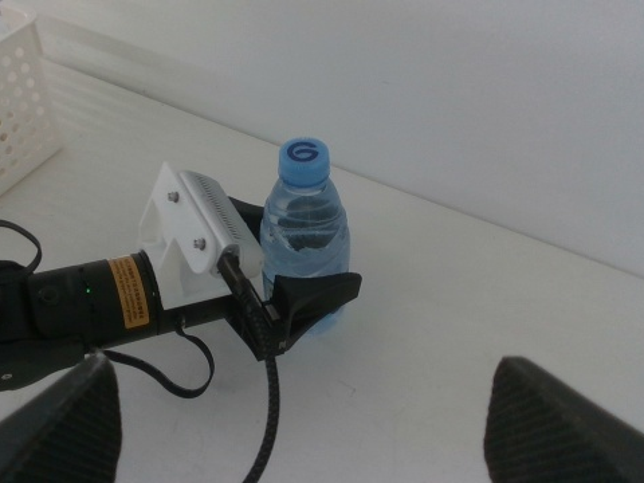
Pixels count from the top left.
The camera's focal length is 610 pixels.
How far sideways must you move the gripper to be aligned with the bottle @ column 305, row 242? right by 1.4 cm
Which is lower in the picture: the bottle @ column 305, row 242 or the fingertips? the fingertips
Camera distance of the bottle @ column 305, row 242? 39.3 cm
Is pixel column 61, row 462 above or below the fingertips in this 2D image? below
